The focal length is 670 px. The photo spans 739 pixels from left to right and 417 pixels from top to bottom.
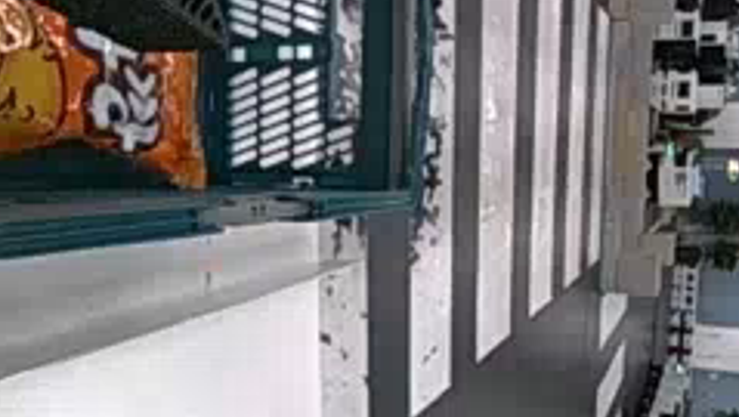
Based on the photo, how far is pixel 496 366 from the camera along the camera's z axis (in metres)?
3.552

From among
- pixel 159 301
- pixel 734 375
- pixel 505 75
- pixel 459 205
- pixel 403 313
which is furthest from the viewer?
pixel 734 375

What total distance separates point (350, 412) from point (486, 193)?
56.59 inches

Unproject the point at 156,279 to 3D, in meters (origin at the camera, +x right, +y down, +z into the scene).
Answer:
(-0.136, 0.047, 0.460)

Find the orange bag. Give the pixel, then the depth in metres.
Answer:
(17, 100), 0.306 metres

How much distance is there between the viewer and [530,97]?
149.25 inches

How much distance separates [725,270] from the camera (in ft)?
43.872

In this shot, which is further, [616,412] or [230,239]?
[616,412]

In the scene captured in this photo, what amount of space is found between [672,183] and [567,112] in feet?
15.345

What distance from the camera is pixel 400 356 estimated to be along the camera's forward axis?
250.0cm

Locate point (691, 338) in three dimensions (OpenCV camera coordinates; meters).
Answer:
(7.066, 2.857, 13.762)

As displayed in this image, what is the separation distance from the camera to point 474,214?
3.120 m

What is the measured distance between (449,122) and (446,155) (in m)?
0.142

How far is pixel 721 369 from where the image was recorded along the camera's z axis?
13.455 meters

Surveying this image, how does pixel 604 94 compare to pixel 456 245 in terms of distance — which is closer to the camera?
pixel 456 245

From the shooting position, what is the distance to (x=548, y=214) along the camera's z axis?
433.5 centimetres

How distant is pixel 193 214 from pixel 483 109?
2992mm

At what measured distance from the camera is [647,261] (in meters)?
6.309
